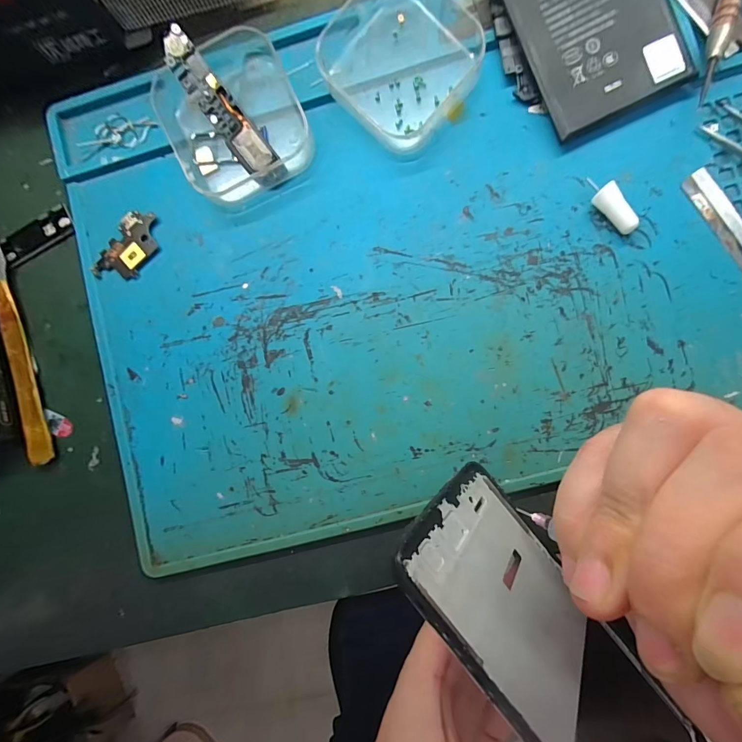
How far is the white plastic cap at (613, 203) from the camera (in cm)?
17.2
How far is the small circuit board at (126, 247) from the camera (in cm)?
19.1
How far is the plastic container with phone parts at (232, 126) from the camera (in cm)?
17.8
